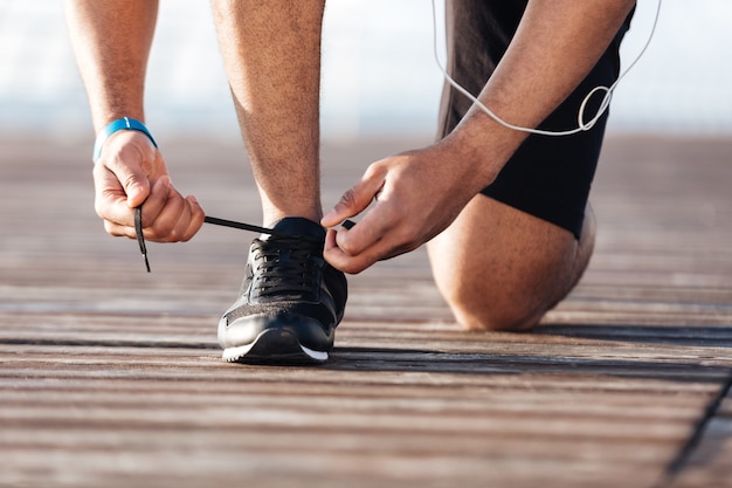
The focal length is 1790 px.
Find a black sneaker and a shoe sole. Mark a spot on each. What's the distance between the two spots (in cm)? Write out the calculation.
Black sneaker: pixel (285, 300), depth ≈ 179.2 cm
Shoe sole: pixel (274, 350), depth ≈ 174.9 cm
Difference across the image ≈ 4.9 cm
Depth difference = 179.2 − 174.9 = 4.3 cm
Straight-line distance = √(difference across the image² + depth difference²) = √(4.9² + 4.3²) = 6.5 cm
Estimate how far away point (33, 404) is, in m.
1.58
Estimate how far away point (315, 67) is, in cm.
191.1
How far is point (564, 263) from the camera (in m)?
2.15
